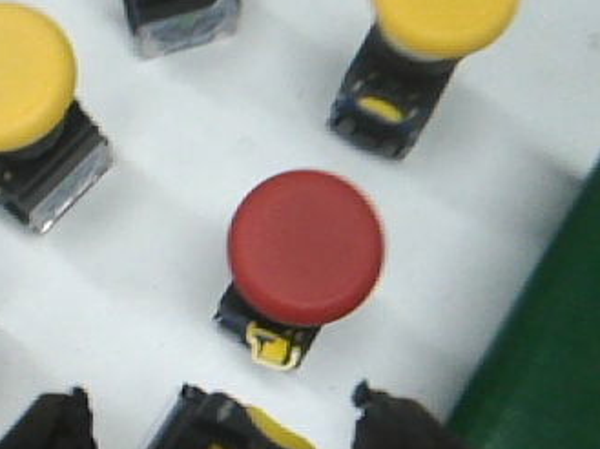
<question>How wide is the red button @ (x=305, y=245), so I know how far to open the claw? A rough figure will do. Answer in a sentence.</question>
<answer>For the red button @ (x=305, y=245), the width is 4cm.</answer>
